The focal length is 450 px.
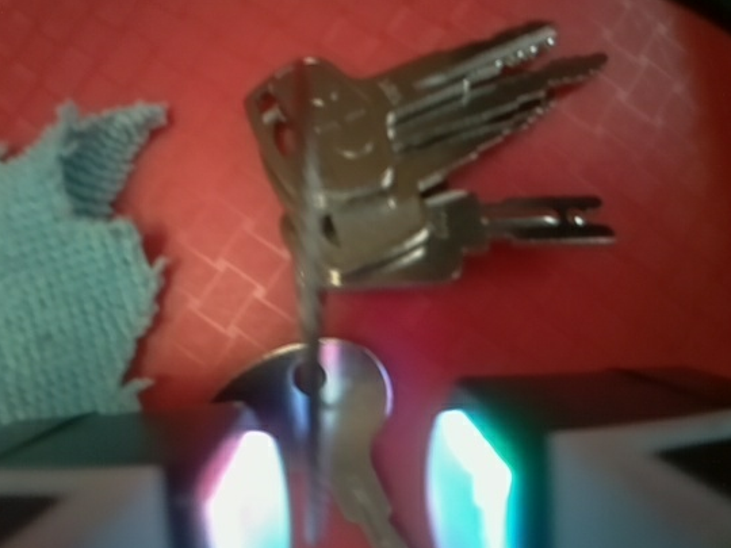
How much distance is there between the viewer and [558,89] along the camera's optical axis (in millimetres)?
79

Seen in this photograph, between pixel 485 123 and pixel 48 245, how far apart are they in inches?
2.91

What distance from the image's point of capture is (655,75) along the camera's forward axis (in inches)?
3.13

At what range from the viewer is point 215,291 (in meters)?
0.077

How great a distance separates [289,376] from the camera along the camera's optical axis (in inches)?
3.00

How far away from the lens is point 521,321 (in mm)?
78

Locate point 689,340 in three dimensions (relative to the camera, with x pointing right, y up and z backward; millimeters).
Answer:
(59, -12, -78)

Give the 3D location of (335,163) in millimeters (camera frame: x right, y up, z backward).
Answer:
(-5, 18, -71)

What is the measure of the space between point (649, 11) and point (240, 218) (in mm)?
85

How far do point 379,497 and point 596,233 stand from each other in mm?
59

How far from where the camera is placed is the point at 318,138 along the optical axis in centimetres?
7.2

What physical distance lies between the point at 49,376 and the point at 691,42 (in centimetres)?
13.0

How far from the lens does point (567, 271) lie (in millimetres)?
78

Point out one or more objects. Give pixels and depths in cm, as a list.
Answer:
- cloth (38, 287): 6.8 cm
- silver keys (390, 152): 7.2 cm

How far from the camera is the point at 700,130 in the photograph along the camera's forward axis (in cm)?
7.9
